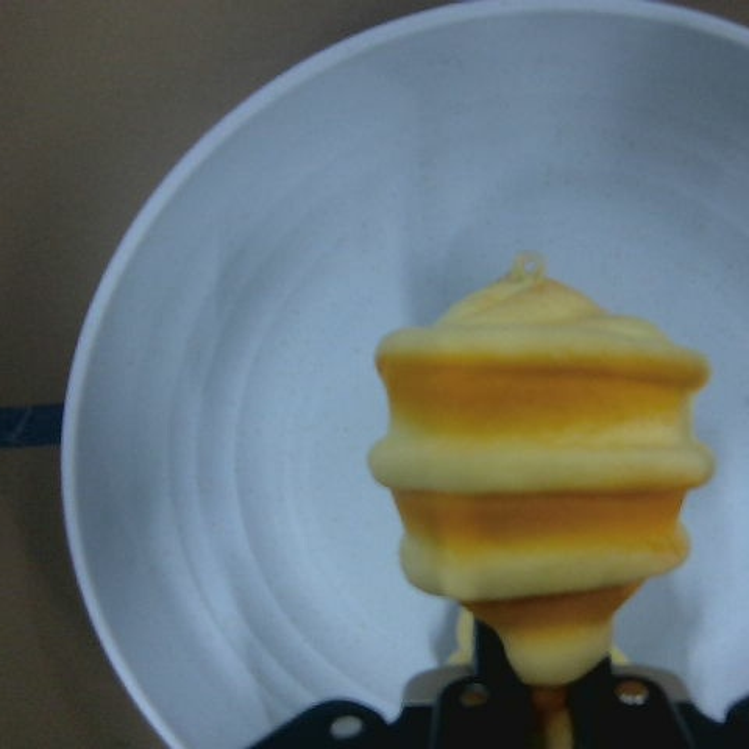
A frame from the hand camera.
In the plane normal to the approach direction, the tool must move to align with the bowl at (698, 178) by 1.4 in to the right and 3.9 in up.
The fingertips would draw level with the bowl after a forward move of 0.3 in.
